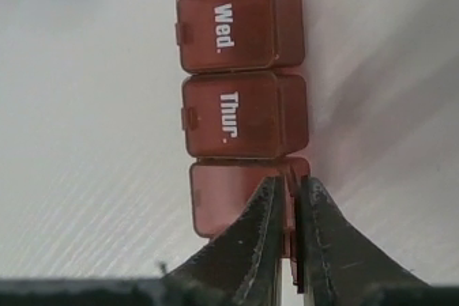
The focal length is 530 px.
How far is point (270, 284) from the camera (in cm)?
8.9
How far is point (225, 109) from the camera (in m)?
0.170
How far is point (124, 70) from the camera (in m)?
0.221
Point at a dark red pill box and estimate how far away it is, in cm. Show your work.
Pixel: (237, 26)
Opposite edges: (175, 29), (302, 20)
Size in the image = √((302 - 175)² + (29 - 20)²) = 127 px
Actual size ≈ 4.2 cm
Depth = focal length · actual size / size in the image = 530 · 4.2 / 127 = 17.5 cm
